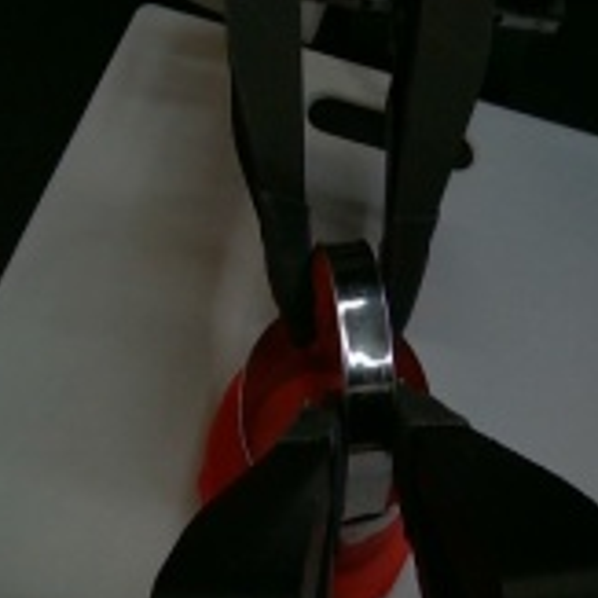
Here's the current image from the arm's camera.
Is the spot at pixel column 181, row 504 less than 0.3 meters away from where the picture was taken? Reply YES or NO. YES
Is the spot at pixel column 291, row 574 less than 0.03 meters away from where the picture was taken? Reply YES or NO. NO
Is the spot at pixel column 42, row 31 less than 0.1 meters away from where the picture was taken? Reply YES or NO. NO
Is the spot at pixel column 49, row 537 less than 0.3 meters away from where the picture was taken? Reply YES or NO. YES
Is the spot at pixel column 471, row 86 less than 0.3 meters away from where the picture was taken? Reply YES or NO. YES
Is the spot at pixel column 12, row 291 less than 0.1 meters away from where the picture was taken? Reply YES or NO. NO
